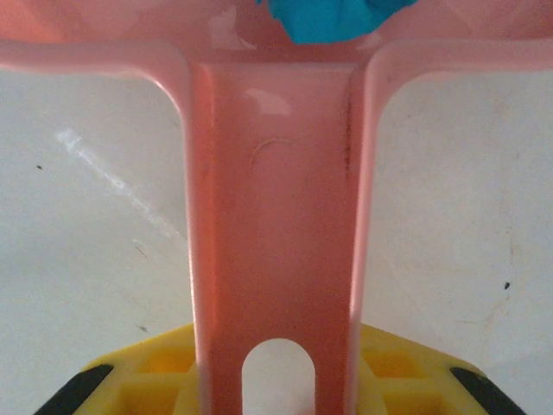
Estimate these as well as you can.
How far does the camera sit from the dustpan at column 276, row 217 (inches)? Looks like 2.2 in.
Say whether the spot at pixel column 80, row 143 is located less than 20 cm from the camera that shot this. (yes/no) yes
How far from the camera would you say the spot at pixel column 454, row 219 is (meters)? 0.102 m.
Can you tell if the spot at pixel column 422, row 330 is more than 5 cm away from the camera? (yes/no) yes
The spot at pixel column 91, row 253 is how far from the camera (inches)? The spot at pixel column 91, row 253 sits about 4.2 in away.
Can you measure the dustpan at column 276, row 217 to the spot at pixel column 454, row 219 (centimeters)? That's roughly 7.2 cm.
